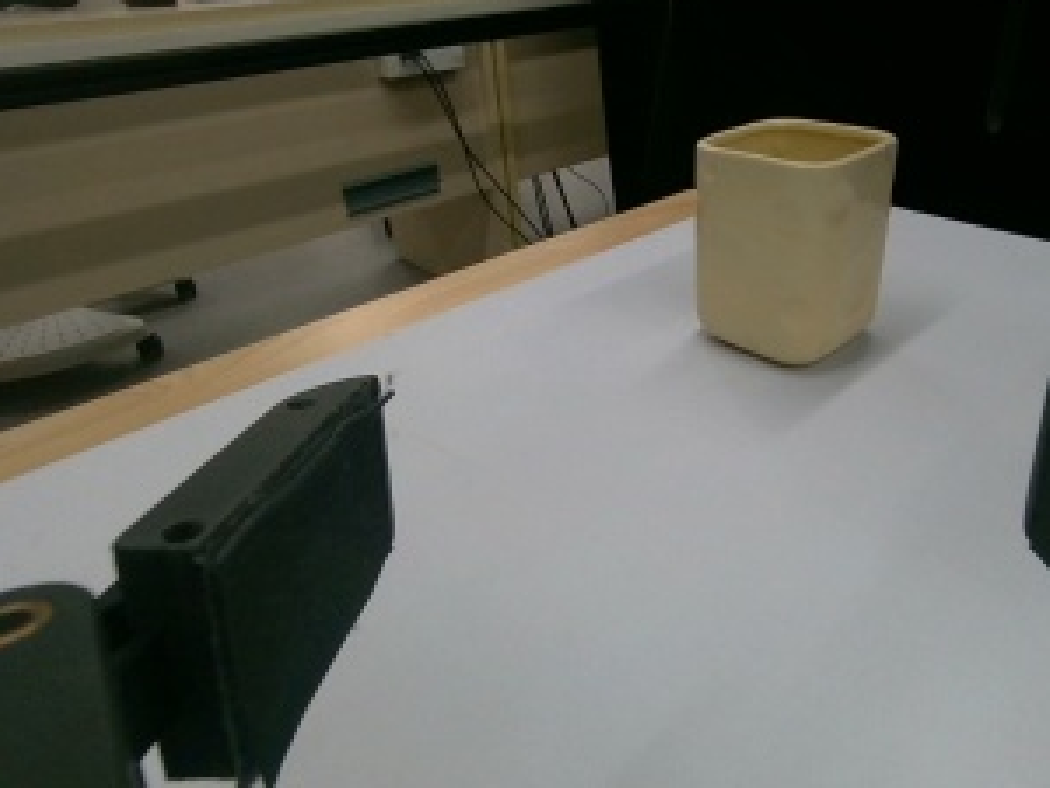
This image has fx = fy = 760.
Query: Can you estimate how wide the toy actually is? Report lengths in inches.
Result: not in the image
